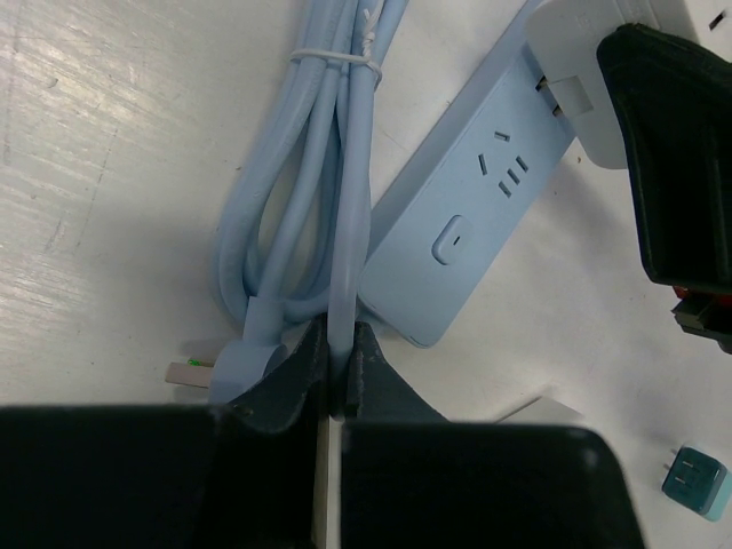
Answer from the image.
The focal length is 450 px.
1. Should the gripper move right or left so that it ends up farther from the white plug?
left
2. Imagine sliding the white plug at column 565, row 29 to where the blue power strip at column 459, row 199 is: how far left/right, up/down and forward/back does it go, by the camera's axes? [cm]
left by 2.8, down by 4.8 and forward by 2.4
